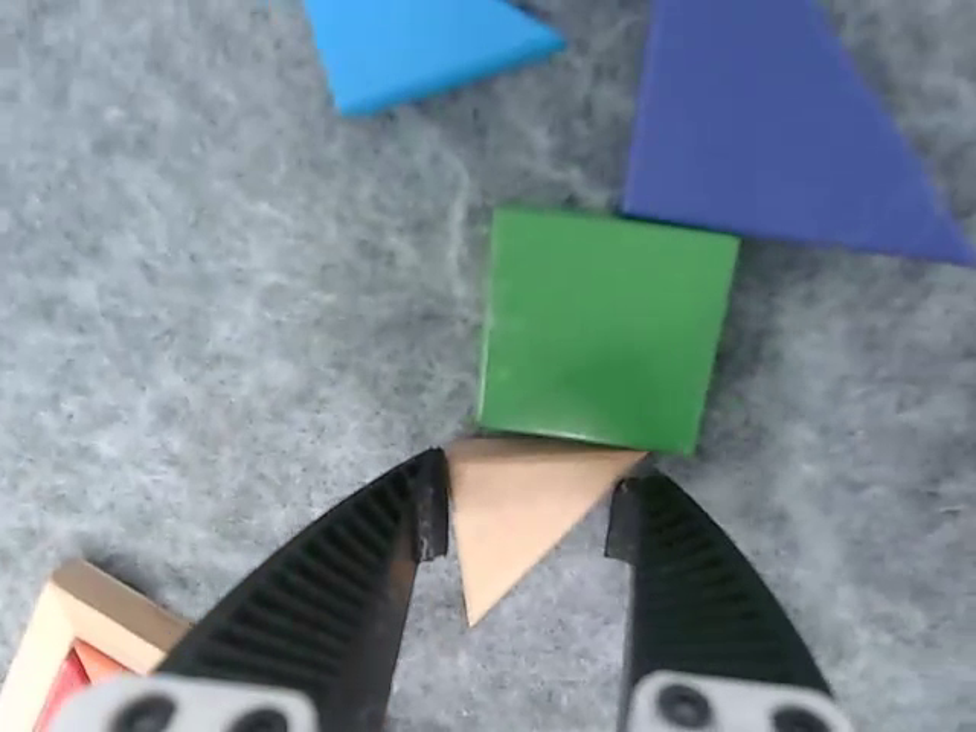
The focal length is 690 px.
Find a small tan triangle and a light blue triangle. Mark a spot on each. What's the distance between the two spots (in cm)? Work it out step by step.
Small tan triangle: pixel (517, 520), depth ≈ 11.5 cm
Light blue triangle: pixel (409, 48), depth ≈ 9.6 cm
Gap across the image ≈ 7.2 cm
Depth gap = 11.5 − 9.6 = 1.9 cm
Distance = √(gap across the image² + depth gap²) = √(7.2² + 1.9²) = 7.4 cm
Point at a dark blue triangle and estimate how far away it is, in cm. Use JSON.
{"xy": [761, 128], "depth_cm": 9.2}
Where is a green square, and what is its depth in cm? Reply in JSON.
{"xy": [601, 331], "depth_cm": 10.5}
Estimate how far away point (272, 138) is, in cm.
11.4
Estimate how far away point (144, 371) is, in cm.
13.6
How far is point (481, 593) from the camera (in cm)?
12.0
